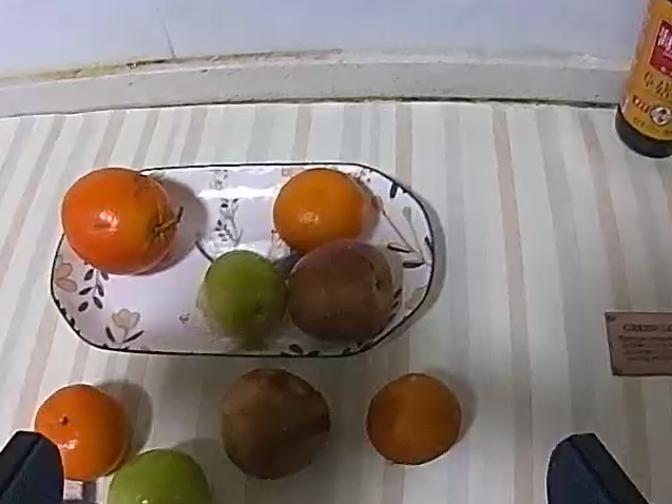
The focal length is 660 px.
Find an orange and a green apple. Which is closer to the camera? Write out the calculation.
Orange: at (321, 207), depth ≈ 42.5 cm
Green apple: at (157, 498), depth ≈ 34.1 cm
Compare the depths: 34.1 < 42.5
Closer: green apple
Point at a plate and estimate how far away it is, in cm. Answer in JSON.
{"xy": [151, 311], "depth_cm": 45.1}
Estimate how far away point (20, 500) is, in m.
0.092
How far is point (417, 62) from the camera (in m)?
0.511
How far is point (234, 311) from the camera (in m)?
0.398
